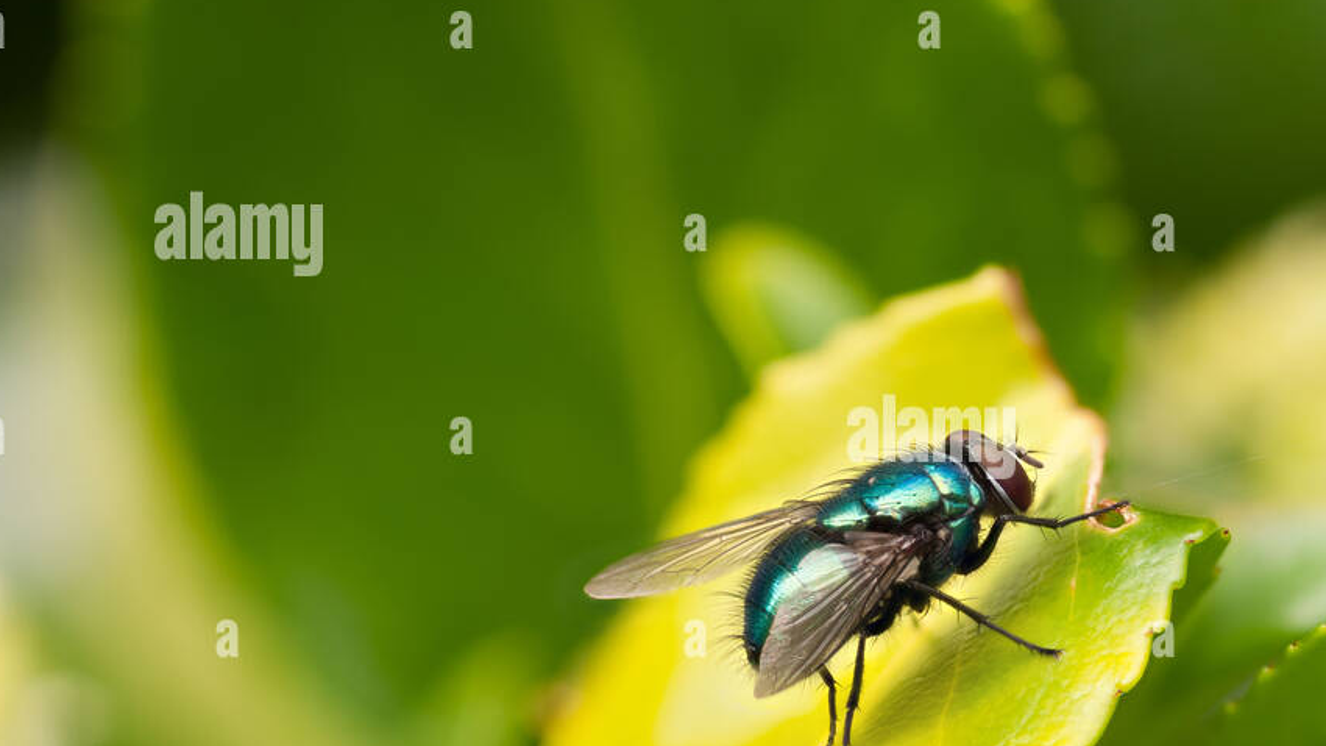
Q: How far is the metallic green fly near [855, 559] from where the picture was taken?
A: Somewhere near 76 mm.
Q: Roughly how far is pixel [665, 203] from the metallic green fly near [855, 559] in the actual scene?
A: 21 mm
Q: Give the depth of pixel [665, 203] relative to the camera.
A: About 91 mm from the camera.
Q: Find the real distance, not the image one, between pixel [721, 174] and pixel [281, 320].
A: Straight line: 16 mm.
